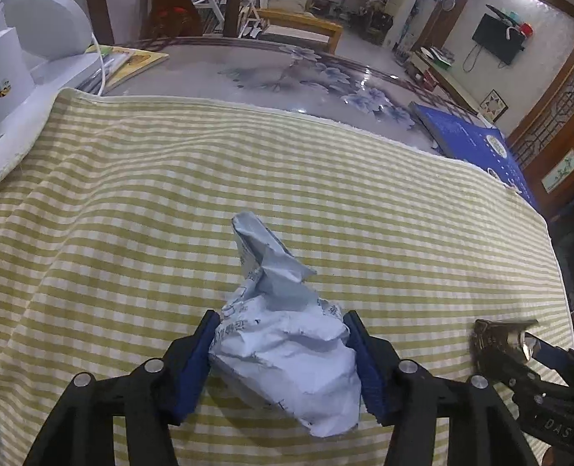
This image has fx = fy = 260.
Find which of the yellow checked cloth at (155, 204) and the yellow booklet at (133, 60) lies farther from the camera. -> yellow booklet
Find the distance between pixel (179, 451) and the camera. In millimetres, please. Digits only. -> 81
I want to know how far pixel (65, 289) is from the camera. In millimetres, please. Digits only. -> 98
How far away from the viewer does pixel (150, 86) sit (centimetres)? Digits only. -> 21.9
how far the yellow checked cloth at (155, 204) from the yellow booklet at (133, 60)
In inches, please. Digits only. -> 10.4
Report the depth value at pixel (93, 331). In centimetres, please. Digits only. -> 9.8
